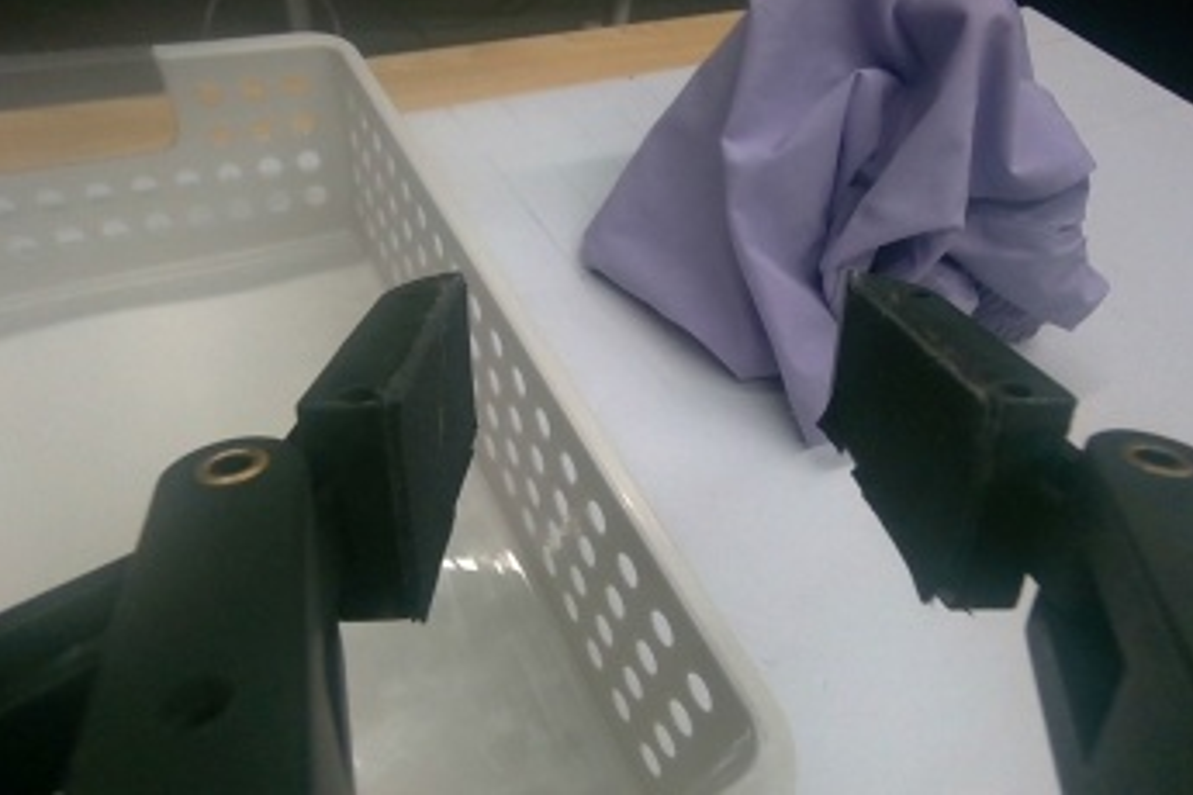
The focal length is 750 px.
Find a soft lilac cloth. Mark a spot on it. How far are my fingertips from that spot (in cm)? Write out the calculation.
Where the fingertips would meet: at (649, 348), depth: about 10.8 cm
Soft lilac cloth: at (862, 146), depth: about 28.0 cm
Ahead = object depth - fingertip depth = 28.0 - 10.8 = 17.2 cm
Right of the fingertips: about 8.7 cm
Down from the fingertips: about -8.3 cm
Straight-line distance = sqrt(ahead^2 + right^2 + down^2) = sqrt(17.2^2 + 8.7^2 + (-8.3)^2) = 21.0 cm
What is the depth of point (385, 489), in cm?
7.8
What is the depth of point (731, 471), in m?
0.28
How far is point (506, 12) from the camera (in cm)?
191.5
